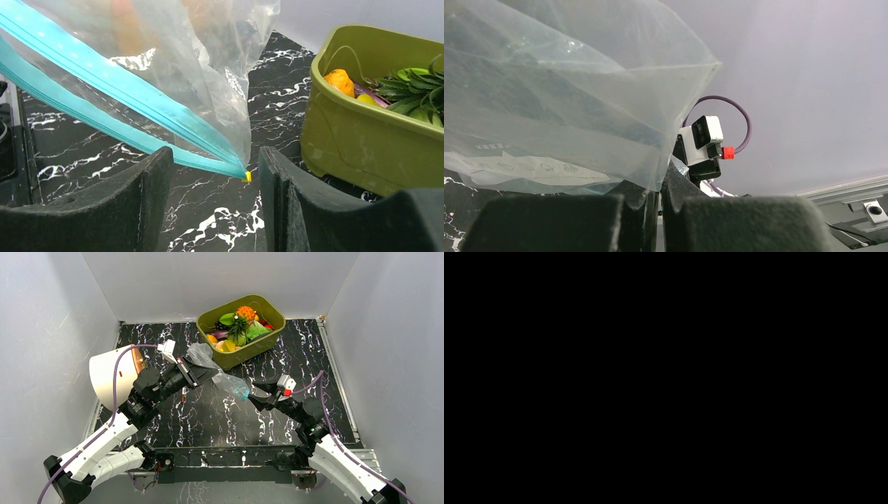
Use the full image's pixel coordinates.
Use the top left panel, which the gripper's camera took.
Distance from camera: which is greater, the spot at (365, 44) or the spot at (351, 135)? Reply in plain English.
Between the spot at (365, 44) and the spot at (351, 135), the object deeper in the scene is the spot at (365, 44).
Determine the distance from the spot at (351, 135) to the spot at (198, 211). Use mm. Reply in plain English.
The straight-line distance between the spot at (351, 135) and the spot at (198, 211) is 229 mm.
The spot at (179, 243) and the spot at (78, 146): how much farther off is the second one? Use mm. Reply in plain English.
Along the optical axis, the spot at (78, 146) is offset behind the spot at (179, 243) by 112 mm.
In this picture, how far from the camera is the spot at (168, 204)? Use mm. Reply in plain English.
The spot at (168, 204) is at a depth of 391 mm.
